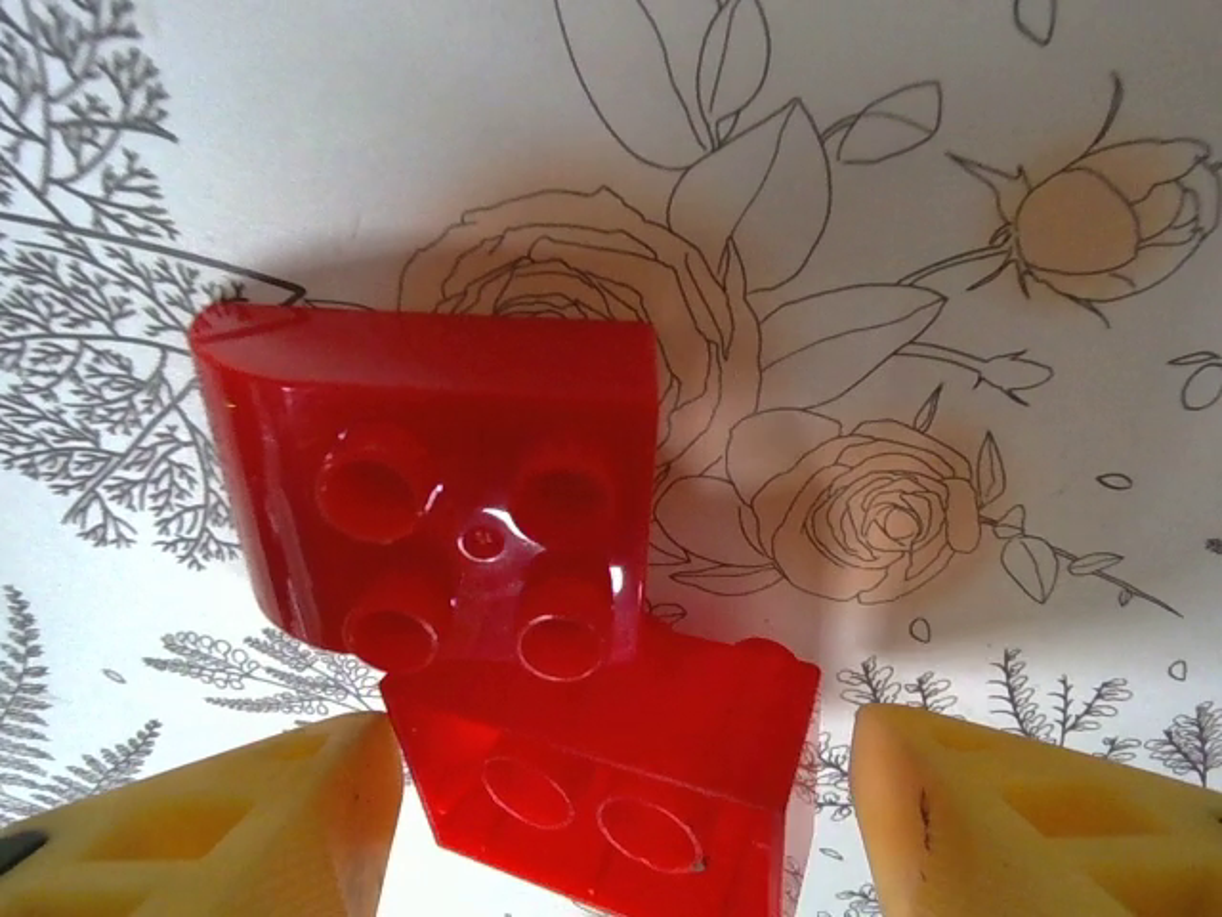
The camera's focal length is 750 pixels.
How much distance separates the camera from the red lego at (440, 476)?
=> Its depth is about 6.6 centimetres.
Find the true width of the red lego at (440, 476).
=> 4.1 centimetres, roughly.
